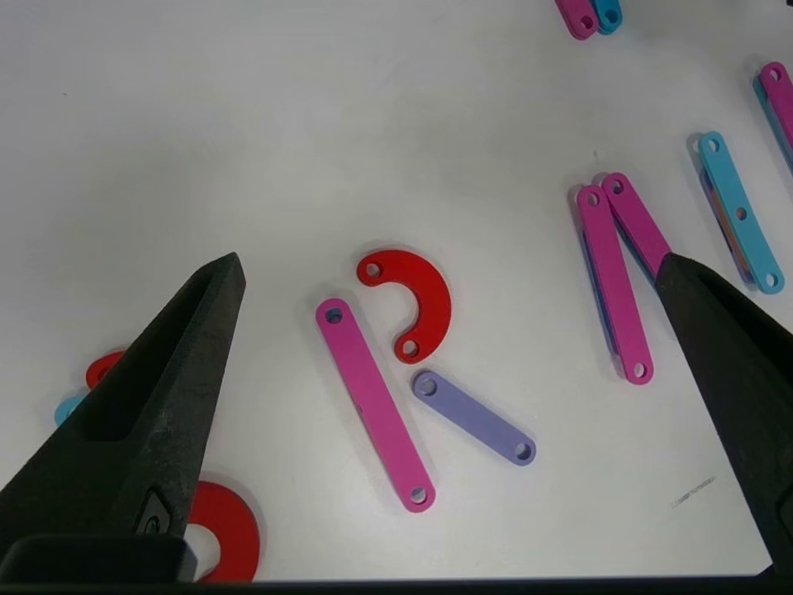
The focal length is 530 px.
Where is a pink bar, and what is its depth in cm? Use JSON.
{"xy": [364, 383], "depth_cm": 29.9}
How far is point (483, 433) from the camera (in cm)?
31.8
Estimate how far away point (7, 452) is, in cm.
26.9
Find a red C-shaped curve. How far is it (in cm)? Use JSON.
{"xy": [401, 267], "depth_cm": 31.4}
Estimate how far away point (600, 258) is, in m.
0.336
